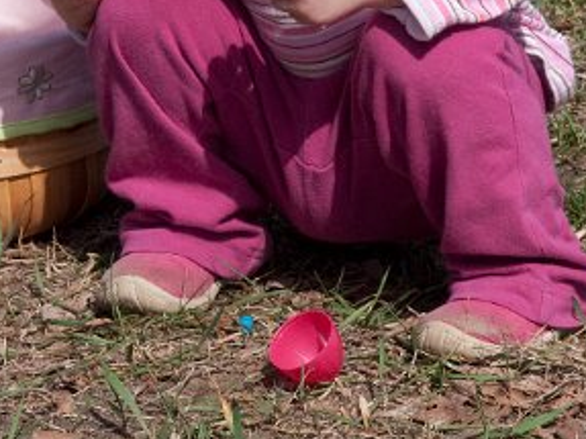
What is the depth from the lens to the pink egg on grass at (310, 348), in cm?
293.6
